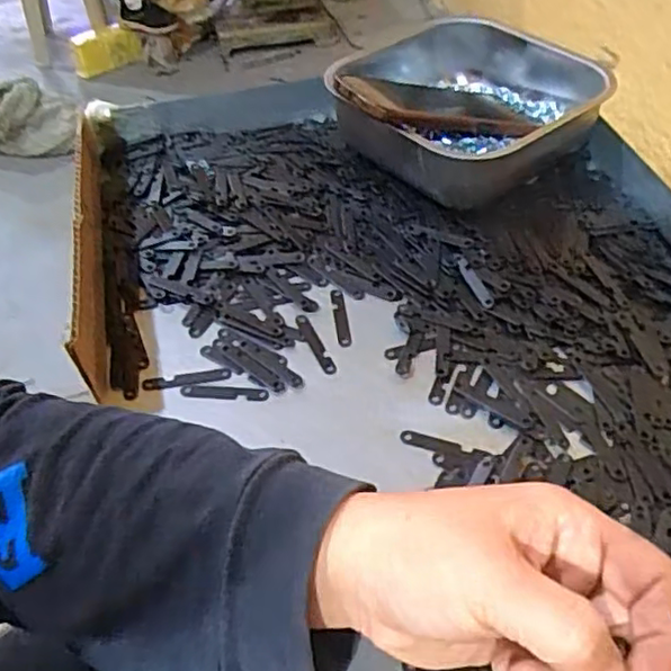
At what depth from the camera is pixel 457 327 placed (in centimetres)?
45.9

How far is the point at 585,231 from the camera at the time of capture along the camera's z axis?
1.670 ft

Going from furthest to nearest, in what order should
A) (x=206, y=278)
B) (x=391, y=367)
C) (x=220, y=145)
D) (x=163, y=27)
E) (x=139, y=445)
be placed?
(x=163, y=27)
(x=220, y=145)
(x=206, y=278)
(x=391, y=367)
(x=139, y=445)

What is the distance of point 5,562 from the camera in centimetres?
30.0

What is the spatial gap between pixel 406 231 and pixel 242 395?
0.184 m

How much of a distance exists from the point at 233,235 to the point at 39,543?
0.278 m

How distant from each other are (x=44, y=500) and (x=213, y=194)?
0.308 m

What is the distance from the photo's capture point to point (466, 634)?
23.2 cm

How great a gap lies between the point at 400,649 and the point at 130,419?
152 millimetres

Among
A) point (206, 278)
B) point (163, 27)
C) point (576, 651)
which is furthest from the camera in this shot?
point (163, 27)

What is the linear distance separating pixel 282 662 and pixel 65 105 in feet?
6.807

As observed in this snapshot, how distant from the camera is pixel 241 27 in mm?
2519

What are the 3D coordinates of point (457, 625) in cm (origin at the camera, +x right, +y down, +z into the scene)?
(3.9, 9.1, 22.9)

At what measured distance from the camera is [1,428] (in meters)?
0.319

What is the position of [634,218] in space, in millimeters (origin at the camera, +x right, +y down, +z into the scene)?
(214, -84, 512)

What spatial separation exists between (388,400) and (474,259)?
0.131 meters

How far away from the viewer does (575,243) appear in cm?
49.7

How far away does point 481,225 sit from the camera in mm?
514

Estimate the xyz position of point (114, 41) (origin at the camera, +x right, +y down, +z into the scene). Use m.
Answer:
(-0.765, -1.019, 2.465)

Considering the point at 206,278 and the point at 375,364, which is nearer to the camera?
the point at 375,364

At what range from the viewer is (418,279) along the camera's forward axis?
0.485 meters

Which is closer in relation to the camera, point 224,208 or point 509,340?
point 509,340
